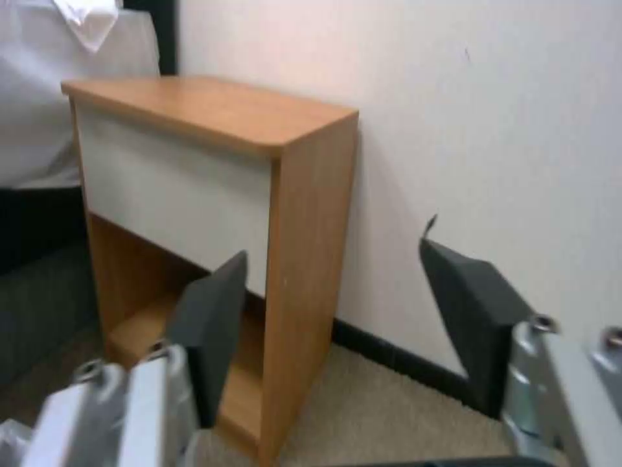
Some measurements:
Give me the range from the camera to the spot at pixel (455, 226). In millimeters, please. 632
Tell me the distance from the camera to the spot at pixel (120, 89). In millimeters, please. 498
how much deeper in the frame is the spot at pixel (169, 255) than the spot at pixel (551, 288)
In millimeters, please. 162
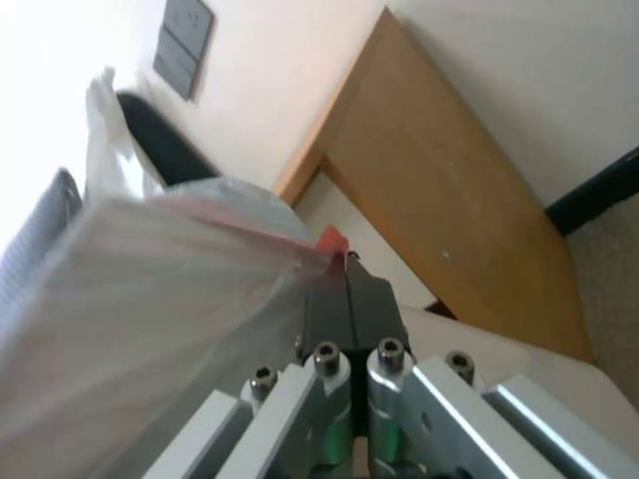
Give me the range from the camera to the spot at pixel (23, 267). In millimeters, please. 598
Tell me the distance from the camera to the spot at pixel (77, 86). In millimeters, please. 799
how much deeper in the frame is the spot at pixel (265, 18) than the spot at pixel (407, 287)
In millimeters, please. 261
